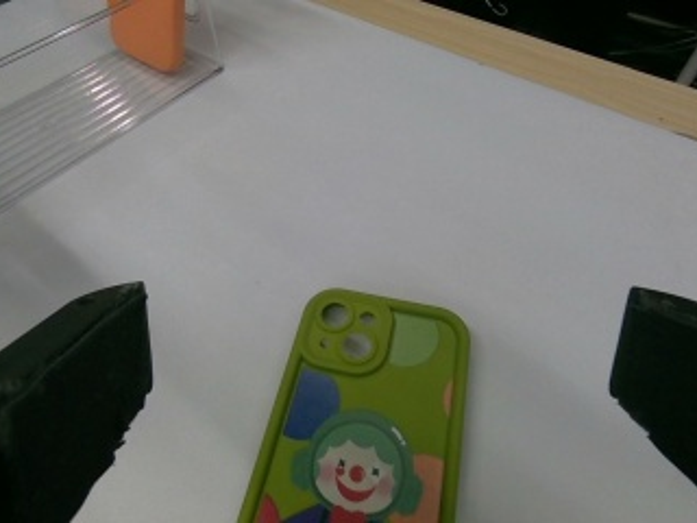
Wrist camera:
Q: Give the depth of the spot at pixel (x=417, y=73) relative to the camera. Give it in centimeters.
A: 34.9cm
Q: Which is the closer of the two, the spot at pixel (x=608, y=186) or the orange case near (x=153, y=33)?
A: The spot at pixel (x=608, y=186)
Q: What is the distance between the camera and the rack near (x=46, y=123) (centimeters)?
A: 32.3cm
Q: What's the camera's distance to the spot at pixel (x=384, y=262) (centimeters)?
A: 24.7cm
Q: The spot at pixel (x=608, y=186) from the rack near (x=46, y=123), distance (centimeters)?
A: 36.8cm
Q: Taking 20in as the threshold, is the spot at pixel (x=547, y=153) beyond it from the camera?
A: No
